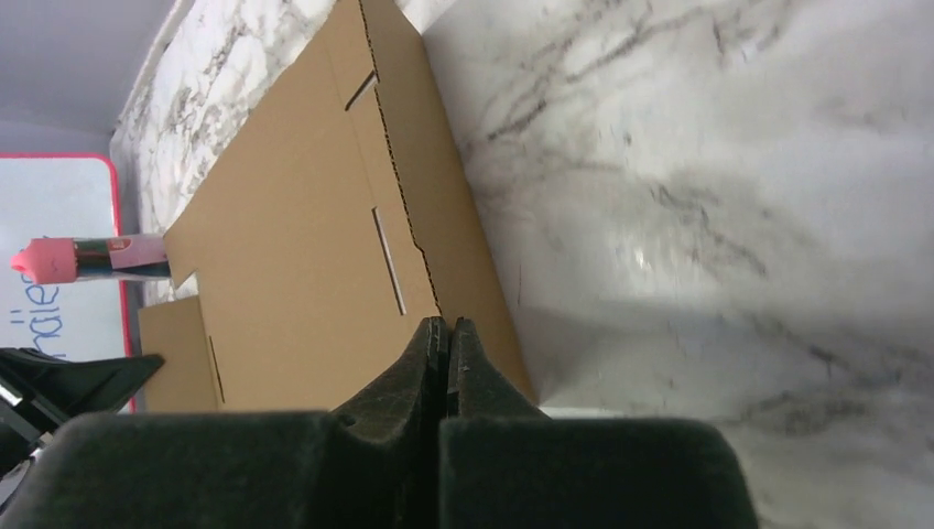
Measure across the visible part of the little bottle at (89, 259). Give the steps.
Real span ≈ 3.7 cm
Edges: (89, 238), (90, 278)
Apparent span = √((90 − 89)² + (278 − 238)²) = 40 px
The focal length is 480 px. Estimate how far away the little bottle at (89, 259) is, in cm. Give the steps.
Distance = focal length × real span / apparent span = 480 × 3.7 / 40 = 44.4 cm
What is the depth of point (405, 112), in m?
0.196
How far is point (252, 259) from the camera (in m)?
0.348
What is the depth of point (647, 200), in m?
0.153
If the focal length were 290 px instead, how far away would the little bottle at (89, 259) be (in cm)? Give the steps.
Distance = focal length × real span / apparent span = 290 × 3.7 / 40 = 26.8 cm
